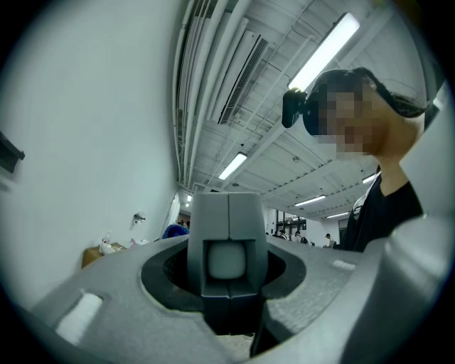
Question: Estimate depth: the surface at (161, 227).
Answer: Roughly 3.207m.

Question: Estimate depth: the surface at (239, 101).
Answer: Roughly 1.400m.

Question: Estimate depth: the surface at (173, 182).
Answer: Roughly 3.229m.

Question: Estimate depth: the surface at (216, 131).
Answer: Roughly 1.992m.

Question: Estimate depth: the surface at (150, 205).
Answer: Roughly 1.904m.

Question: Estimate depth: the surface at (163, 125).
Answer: Roughly 1.391m.

